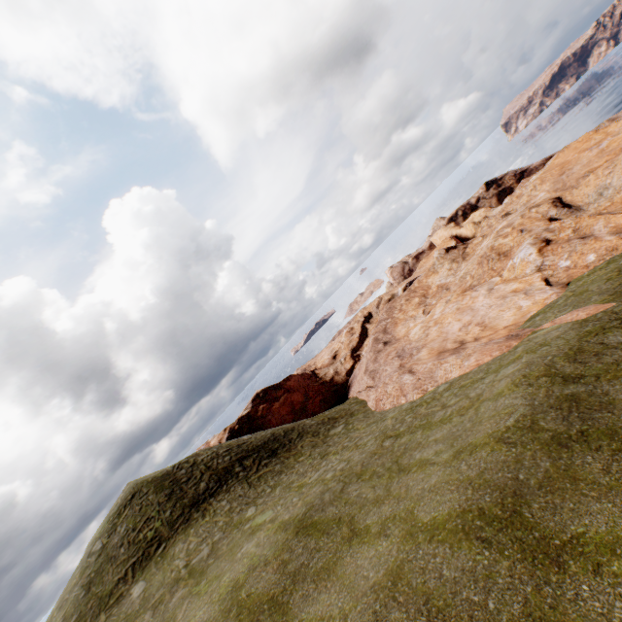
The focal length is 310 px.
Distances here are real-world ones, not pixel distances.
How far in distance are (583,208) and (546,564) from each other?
2886 cm

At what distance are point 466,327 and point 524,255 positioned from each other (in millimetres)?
6901

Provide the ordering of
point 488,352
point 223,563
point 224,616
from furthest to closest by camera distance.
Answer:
1. point 488,352
2. point 223,563
3. point 224,616

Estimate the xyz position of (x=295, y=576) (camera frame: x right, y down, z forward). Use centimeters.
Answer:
(-46, 815, 954)

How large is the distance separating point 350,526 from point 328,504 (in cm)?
240

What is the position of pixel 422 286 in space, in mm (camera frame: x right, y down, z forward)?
(16728, -3725, 46750)

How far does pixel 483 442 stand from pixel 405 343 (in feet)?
70.8

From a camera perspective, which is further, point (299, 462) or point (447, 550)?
point (299, 462)

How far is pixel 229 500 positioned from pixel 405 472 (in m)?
14.4

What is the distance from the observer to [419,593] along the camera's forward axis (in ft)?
20.4

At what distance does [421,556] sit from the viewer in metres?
7.02

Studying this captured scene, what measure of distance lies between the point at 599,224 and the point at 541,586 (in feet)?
78.7

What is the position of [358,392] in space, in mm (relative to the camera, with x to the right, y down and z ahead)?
(5167, 8896, 34094)

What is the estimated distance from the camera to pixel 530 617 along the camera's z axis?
16.4 feet

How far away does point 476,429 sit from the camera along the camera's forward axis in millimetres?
10664

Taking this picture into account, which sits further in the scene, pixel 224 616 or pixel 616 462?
pixel 224 616

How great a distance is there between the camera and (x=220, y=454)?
26.6 metres

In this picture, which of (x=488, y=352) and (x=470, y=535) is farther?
(x=488, y=352)

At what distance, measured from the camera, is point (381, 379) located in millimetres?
27781

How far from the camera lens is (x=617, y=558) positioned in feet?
16.8

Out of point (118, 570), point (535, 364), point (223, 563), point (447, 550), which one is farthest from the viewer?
point (118, 570)

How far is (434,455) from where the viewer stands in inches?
443

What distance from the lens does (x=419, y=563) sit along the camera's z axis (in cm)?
688
